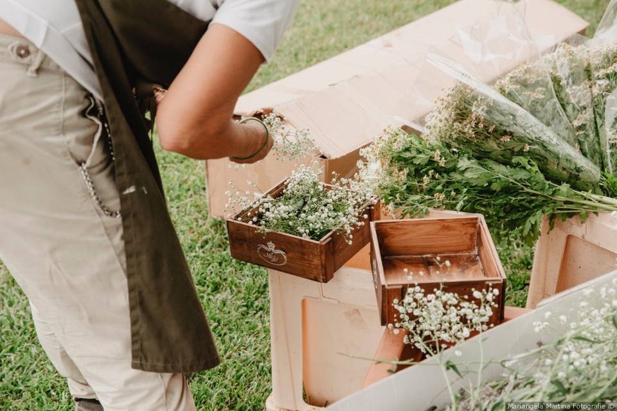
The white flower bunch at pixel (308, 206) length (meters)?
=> approx. 0.27 meters
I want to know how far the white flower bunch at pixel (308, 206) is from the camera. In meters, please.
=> approx. 1.83 meters
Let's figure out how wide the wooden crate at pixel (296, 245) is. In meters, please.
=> approx. 0.18 meters
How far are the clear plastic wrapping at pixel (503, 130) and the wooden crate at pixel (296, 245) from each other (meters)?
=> approx. 0.46 meters
